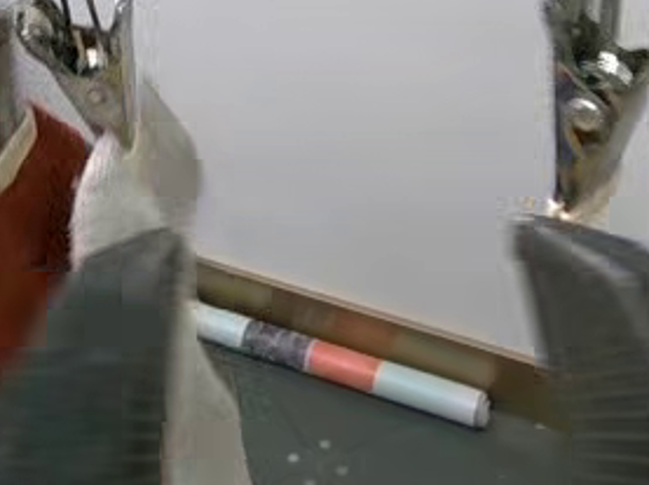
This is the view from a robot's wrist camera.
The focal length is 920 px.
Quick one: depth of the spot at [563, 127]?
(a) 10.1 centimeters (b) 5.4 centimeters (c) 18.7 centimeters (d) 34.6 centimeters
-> (c)
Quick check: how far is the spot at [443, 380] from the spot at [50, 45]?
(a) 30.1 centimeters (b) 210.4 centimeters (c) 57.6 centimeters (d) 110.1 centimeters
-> (d)
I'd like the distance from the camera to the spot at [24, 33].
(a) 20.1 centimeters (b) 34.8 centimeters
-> (a)
